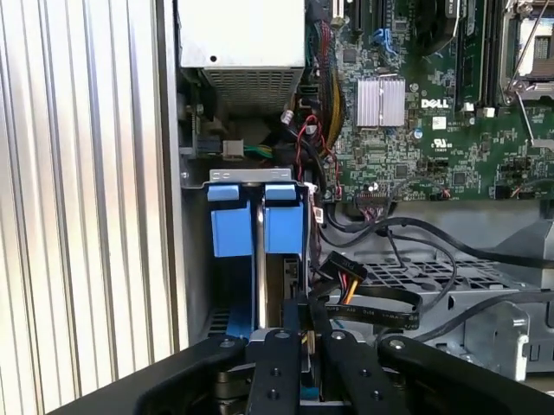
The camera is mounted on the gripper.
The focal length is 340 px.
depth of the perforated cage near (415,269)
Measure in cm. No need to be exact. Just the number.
32

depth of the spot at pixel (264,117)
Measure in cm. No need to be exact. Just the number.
32

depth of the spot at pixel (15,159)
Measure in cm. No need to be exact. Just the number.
33

